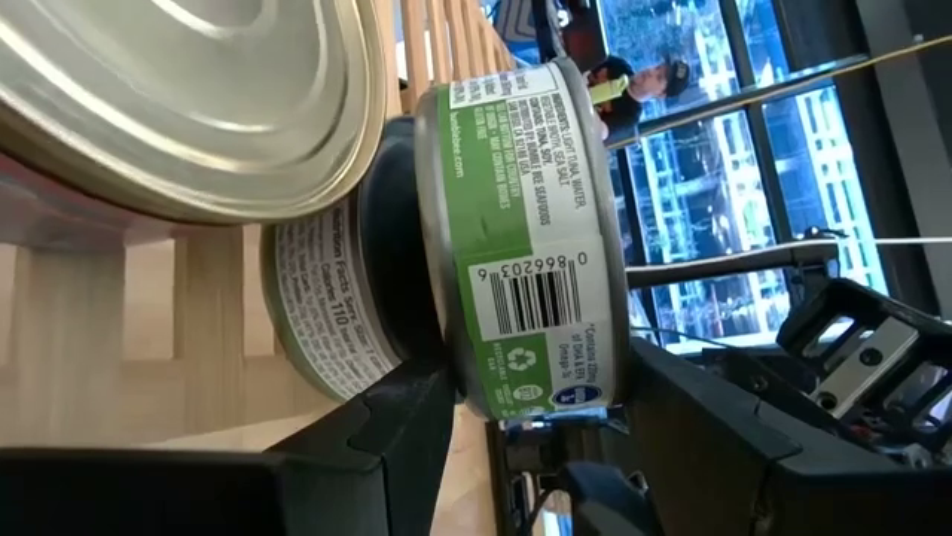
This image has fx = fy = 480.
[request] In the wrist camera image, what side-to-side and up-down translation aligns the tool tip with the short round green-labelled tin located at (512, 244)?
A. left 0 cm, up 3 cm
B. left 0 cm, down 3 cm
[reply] A.
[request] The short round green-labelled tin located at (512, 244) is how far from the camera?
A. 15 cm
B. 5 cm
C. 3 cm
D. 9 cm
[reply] D.
